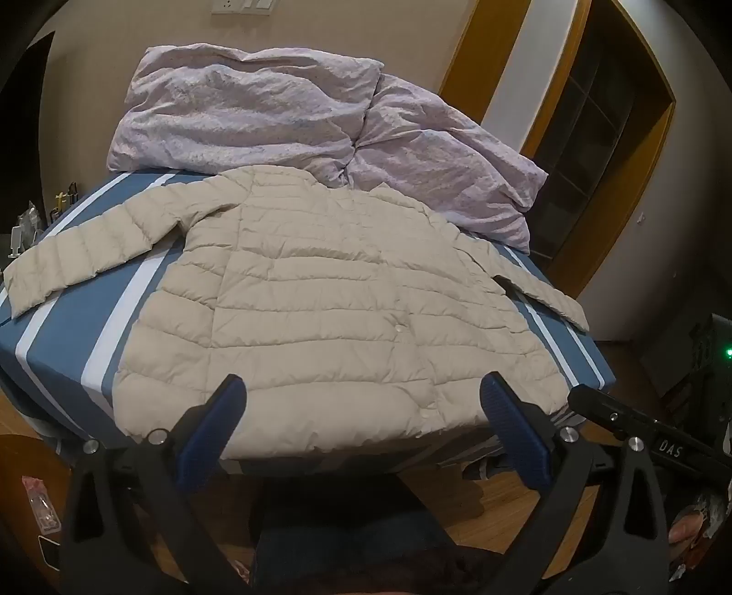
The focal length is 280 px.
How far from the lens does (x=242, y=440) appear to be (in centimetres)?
17.0

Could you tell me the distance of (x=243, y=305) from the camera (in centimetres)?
26.7

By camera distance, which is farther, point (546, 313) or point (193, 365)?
point (546, 313)

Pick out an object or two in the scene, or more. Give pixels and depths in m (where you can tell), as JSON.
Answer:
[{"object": "lilac duvet", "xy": [256, 105], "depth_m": 0.484}, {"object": "bed", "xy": [60, 330]}]

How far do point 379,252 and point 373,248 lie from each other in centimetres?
1.3

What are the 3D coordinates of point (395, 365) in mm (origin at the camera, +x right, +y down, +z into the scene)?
(30, 62, 258)

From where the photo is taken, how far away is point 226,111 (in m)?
0.47

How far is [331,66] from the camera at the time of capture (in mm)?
477

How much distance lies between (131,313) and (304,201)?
0.34m

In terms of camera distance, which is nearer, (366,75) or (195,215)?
(195,215)

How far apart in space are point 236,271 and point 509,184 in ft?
2.45

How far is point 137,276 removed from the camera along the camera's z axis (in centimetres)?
26.2

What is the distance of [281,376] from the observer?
217 millimetres

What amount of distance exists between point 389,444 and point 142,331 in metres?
0.24

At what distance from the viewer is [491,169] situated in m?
0.63

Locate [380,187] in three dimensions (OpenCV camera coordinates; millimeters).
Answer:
(37, -258, 618)

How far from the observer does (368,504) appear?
0.37 m

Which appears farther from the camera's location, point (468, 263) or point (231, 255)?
point (468, 263)
